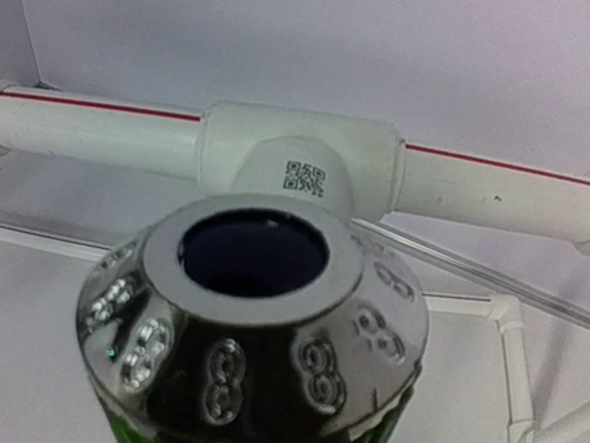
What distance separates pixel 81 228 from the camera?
59.9 cm

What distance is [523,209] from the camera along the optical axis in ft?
0.479

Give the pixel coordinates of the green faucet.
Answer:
[251, 343]

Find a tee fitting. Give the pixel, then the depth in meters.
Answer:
[299,161], 0.131 meters

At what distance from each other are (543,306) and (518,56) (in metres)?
0.360

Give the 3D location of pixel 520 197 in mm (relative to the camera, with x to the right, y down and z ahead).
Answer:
(76, -7, 145)

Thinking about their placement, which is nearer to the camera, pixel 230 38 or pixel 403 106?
pixel 403 106

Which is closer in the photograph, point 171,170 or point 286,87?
point 171,170

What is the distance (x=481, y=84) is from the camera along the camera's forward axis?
0.474m

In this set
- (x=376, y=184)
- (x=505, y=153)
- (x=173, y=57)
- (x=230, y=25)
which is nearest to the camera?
(x=376, y=184)

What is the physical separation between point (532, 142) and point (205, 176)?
0.465 m

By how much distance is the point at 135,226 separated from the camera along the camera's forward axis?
0.614m

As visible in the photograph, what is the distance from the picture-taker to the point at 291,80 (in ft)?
1.926

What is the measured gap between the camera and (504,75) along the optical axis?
45.3 cm

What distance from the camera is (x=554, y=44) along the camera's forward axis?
0.403 meters

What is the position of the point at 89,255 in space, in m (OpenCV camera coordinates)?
(-0.267, 0.048, 0.570)

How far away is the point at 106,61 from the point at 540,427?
0.843 meters

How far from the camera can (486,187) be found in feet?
0.474

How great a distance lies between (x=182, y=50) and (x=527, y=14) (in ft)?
1.535
